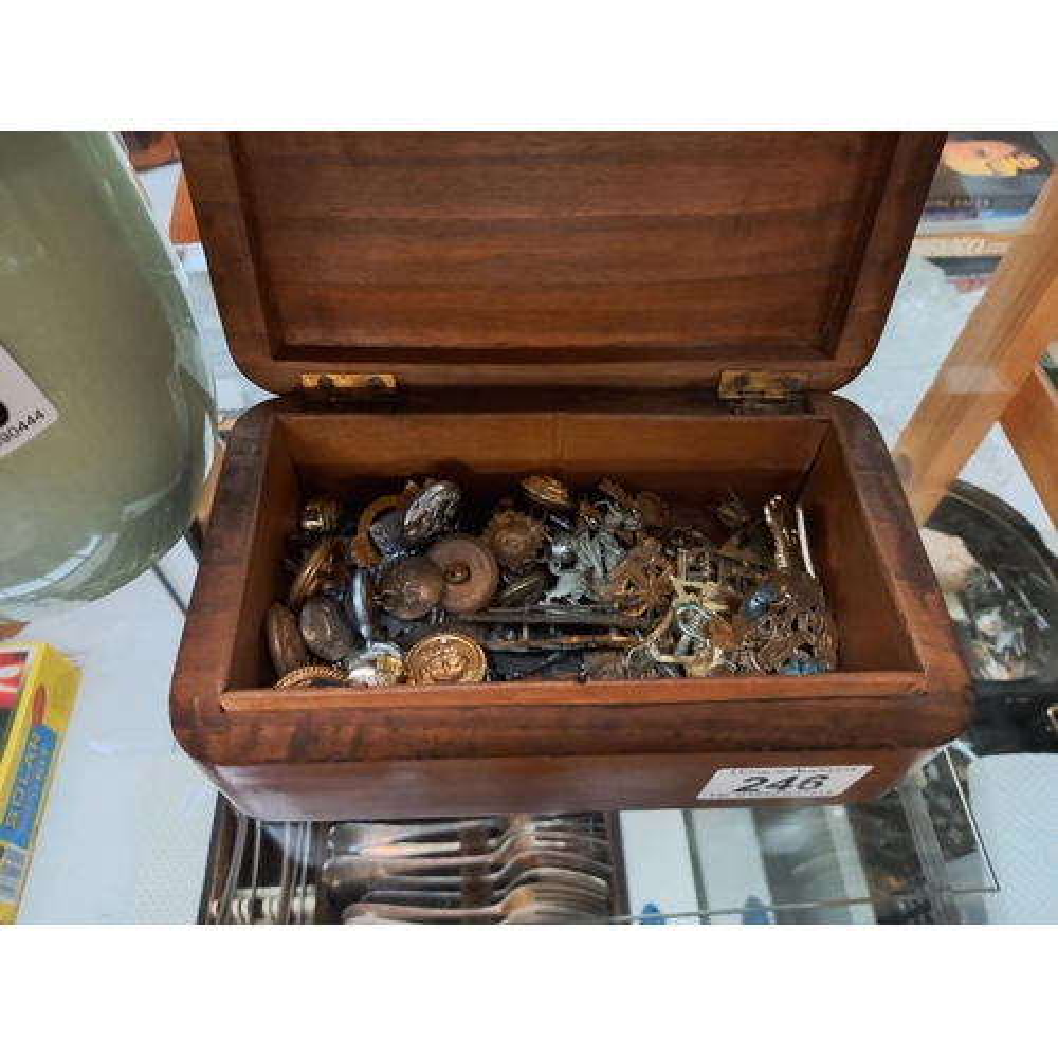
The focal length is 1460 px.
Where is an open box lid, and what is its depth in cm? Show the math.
Location: (555, 254)
Edge pixels: (206, 248), (904, 248)
Apparent size = 904 - 206 = 698 px
Real size ~ 21.9 cm
Distance from the camera = focal length * real size / apparent size = 1460 * 21.9 / 698 = 45.8 cm
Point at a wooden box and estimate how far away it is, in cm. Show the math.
Location: (572, 394)
Edge pixels: (223, 470), (864, 413)
Apparent size = sqrt((864 - 223)**2 + (470 - 413)**2) = 644 px
Real size ~ 20.1 cm
Distance from the camera = focal length * real size / apparent size = 1460 * 20.1 / 644 = 45.6 cm
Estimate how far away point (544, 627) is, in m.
0.51
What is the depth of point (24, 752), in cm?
51.9
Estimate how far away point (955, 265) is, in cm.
66.1
